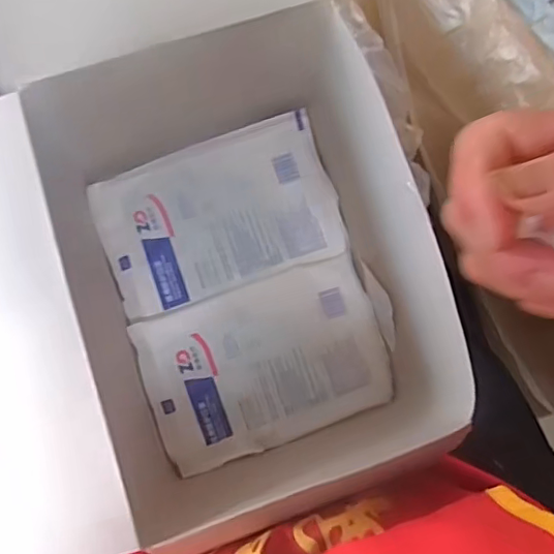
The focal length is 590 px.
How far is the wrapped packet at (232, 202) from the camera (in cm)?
48.5
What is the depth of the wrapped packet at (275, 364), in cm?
47.4
